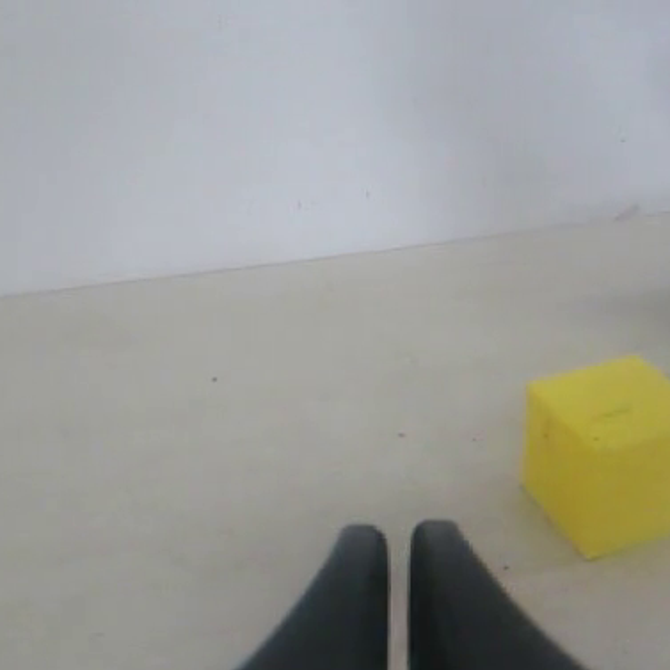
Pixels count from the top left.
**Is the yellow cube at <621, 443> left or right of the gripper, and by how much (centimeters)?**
right by 10.2 centimeters

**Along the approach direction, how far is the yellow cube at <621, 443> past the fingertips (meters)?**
0.226 meters

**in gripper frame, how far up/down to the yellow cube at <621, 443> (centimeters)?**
down by 7.9 centimeters

